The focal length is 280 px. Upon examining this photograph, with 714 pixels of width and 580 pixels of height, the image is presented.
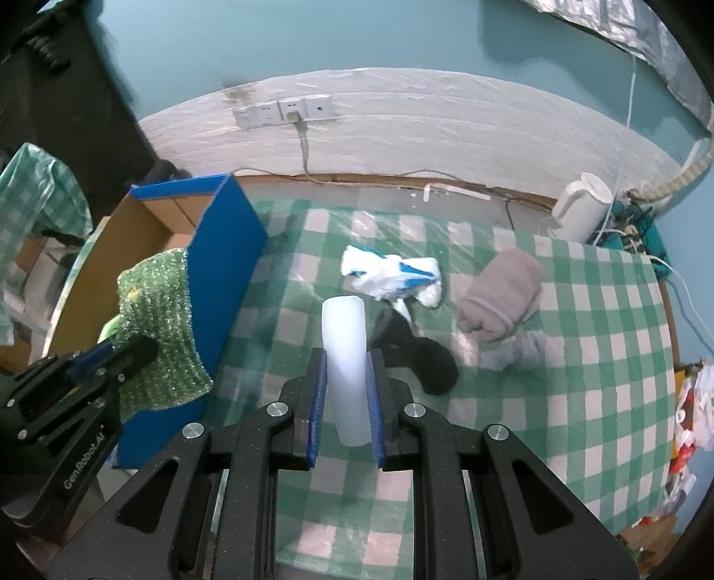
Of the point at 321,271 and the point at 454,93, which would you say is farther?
the point at 454,93

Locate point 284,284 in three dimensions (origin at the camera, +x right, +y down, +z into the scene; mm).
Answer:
(-66, -5, 298)

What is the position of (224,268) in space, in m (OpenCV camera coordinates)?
(-0.127, -0.022, 0.270)

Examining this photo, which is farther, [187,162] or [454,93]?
[187,162]

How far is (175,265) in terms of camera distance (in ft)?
0.525

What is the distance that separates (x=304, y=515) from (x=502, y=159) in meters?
0.945

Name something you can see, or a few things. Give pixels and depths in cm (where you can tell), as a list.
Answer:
- white-and-blue cloth [392,277]: 24.6 cm
- white roll [343,349]: 12.3 cm
- beige cloth [504,293]: 22.2 cm
- checked table [558,312]: 26.1 cm
- white kettle [580,205]
- grey cloth [517,352]: 23.0 cm

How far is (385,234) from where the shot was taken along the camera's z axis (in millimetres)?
317

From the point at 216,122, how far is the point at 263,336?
0.883 meters

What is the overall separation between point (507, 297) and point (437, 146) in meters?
0.680

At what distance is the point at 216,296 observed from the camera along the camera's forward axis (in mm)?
263

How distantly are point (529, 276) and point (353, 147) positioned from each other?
741mm

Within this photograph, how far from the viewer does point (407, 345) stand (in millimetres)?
249

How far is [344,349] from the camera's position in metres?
0.123

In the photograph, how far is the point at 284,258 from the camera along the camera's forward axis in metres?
0.316

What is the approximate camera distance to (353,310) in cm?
12.9

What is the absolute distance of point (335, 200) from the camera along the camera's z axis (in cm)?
89.1

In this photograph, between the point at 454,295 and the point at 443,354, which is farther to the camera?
the point at 454,295
